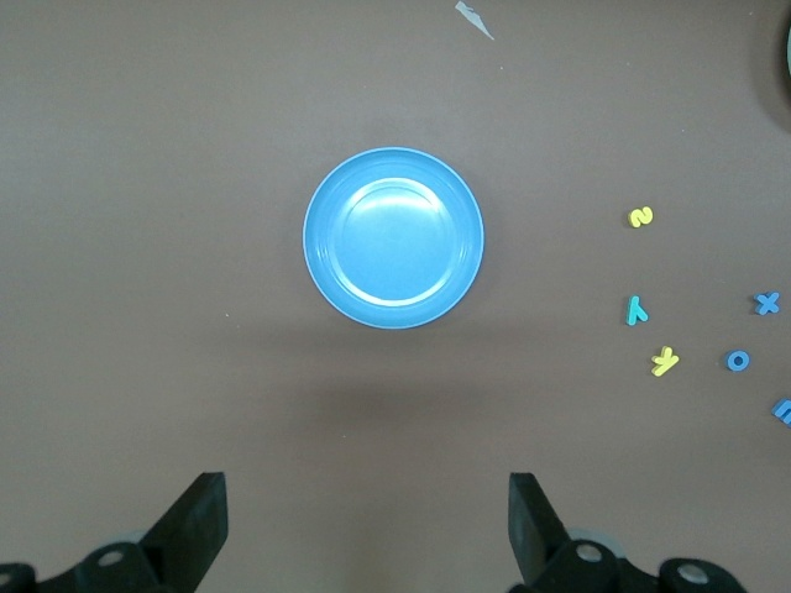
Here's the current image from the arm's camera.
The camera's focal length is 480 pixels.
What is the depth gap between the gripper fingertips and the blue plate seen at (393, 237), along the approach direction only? 38.6 cm
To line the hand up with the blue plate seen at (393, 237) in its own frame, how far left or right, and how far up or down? right by 0.3 cm, up by 10.1 cm
